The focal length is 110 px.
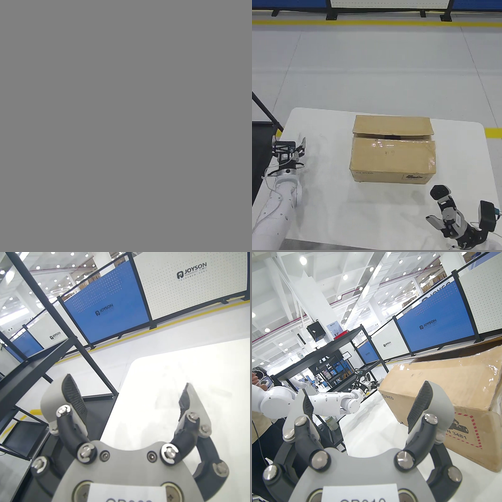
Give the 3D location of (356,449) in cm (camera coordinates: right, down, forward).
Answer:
(-8.4, 28.4, 43.7)

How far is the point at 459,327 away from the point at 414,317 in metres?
0.93

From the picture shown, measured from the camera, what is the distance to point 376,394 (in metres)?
0.79

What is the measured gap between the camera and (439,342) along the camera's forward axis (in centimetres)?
259.5

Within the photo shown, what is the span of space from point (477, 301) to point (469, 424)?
238.8cm

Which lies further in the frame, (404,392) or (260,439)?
(260,439)

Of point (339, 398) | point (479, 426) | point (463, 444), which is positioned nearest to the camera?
point (479, 426)

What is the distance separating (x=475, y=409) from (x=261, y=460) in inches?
36.22

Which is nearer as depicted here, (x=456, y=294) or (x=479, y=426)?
(x=479, y=426)

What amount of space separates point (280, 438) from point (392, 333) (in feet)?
10.84

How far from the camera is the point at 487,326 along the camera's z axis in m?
1.83

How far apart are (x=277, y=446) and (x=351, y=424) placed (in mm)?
488

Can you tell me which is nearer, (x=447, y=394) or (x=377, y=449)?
(x=447, y=394)

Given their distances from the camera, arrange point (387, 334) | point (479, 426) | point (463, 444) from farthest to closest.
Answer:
point (387, 334)
point (463, 444)
point (479, 426)

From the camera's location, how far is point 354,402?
1.841 ft

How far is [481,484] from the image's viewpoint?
20.2 cm

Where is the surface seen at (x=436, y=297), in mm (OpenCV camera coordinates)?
(1077, -1446, 2104)

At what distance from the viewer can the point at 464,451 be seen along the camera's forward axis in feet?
0.81

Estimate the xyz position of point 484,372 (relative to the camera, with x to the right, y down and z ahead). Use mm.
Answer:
(174, -6, 192)

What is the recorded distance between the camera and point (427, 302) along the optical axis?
2.26 metres

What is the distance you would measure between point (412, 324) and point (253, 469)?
125.49 inches

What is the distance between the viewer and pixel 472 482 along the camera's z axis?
0.21 metres

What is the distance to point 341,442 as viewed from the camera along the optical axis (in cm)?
83.4
